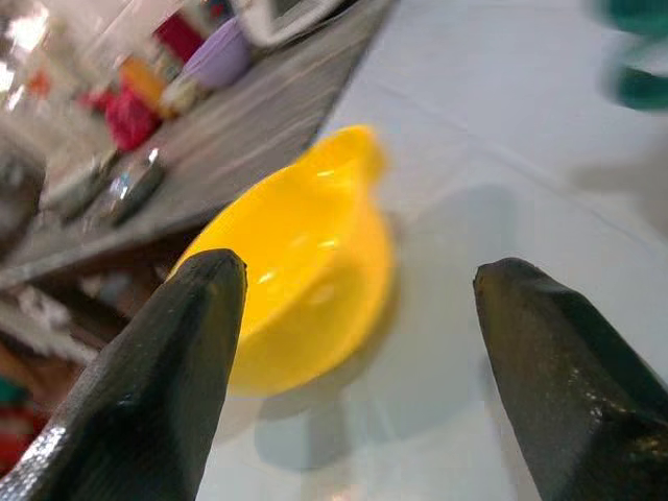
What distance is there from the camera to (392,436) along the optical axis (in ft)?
0.472

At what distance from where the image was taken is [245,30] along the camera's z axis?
81.3 centimetres

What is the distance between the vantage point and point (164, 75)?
1.041 metres

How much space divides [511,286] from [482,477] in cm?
6.3

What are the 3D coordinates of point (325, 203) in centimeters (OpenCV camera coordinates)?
(-0.5, -2.2, 21.2)

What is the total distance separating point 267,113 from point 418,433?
1.537ft

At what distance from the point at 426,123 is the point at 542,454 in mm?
237

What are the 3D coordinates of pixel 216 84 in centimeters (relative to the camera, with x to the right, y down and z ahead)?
(-23.6, -32.6, 84.4)

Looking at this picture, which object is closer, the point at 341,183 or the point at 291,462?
the point at 291,462

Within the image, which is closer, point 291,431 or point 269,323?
point 269,323

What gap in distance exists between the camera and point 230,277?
3.63 inches

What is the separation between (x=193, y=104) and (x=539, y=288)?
3.188ft

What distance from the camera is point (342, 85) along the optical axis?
1.464ft

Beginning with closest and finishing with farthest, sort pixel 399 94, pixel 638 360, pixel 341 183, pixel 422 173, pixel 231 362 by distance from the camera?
pixel 638 360 < pixel 231 362 < pixel 341 183 < pixel 422 173 < pixel 399 94

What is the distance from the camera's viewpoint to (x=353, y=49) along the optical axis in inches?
19.42

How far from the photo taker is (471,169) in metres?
0.218

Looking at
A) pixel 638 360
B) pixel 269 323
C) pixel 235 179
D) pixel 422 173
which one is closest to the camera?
pixel 638 360

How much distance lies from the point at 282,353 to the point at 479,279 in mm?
74

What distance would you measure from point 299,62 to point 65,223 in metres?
0.647

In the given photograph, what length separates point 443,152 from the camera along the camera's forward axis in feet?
0.798

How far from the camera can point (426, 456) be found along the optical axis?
0.132m

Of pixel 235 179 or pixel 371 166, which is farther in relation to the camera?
pixel 235 179

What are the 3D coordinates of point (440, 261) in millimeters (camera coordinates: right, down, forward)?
(47, 6, 187)
